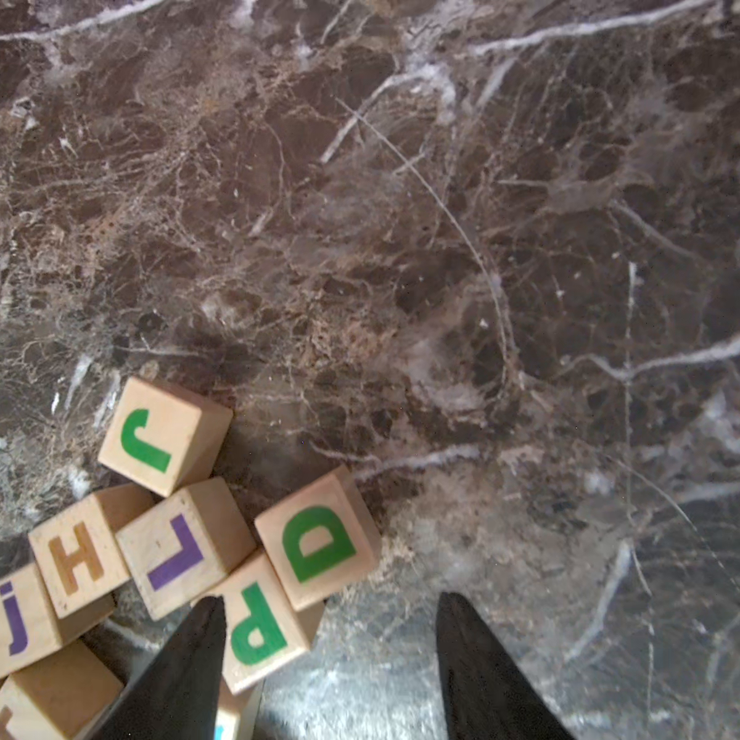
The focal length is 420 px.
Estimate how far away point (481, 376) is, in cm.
15.2
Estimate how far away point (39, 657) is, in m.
0.140
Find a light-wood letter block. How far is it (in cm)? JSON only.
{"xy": [319, 533], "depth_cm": 12.7}
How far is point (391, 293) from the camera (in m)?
0.160
